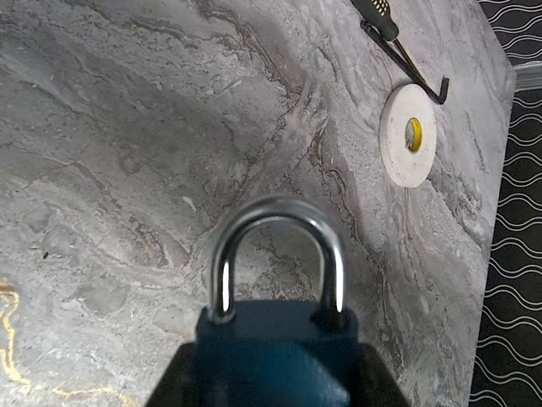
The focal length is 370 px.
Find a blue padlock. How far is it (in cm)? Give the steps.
Position in the image: (275, 351)
Edges: (197, 337), (357, 337)
Apparent size = 357 - 197 = 160 px
Real size ≈ 3.6 cm
Distance from the camera = focal length × real size / apparent size = 370 × 3.6 / 160 = 8.3 cm
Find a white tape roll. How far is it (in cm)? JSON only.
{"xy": [408, 118], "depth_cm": 45.2}
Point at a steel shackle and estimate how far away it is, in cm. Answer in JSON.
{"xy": [275, 208], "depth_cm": 8.2}
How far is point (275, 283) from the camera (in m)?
0.324
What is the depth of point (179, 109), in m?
0.265
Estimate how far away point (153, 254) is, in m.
0.252
